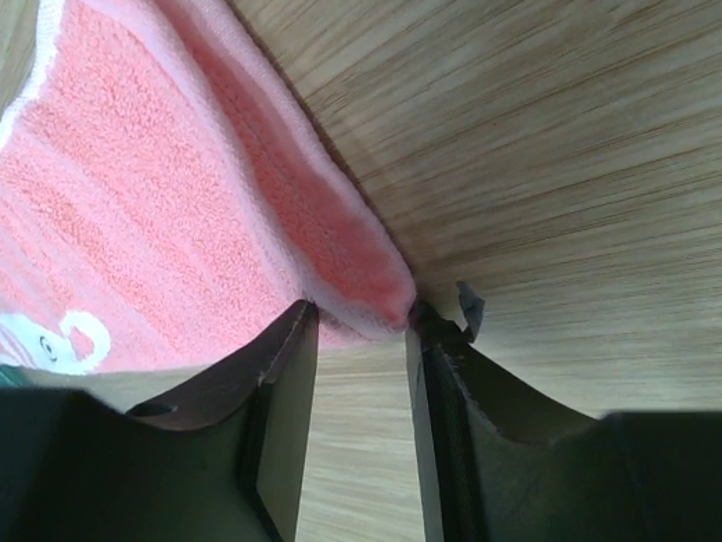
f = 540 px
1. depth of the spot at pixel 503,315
about 13.4 centimeters
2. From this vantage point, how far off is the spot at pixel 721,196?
about 8.8 centimeters
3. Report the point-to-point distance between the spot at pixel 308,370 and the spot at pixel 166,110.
about 8.1 centimeters
